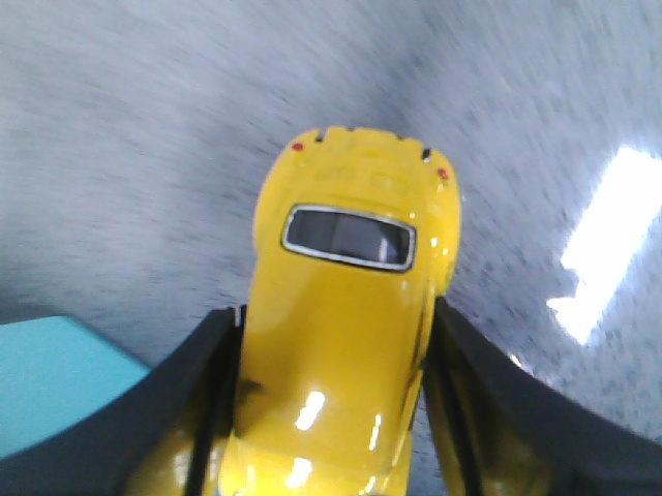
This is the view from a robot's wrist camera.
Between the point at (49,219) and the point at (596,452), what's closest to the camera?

point at (596,452)

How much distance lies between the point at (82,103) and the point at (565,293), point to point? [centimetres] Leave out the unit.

23.3

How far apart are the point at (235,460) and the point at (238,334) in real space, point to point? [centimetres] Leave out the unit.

2.6

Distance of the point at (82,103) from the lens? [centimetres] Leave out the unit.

24.8

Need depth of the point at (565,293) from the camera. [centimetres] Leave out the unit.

19.6

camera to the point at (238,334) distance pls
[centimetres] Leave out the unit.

11.6

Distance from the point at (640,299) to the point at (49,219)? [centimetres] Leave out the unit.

26.9

